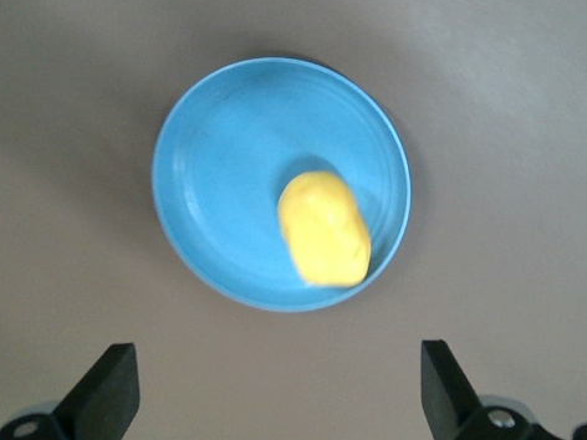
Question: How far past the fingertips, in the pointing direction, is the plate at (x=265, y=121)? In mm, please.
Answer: 218 millimeters forward.

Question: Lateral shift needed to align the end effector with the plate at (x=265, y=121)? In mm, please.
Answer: 23 millimeters to the left, roughly.

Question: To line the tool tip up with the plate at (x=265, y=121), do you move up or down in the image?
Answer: It's up.

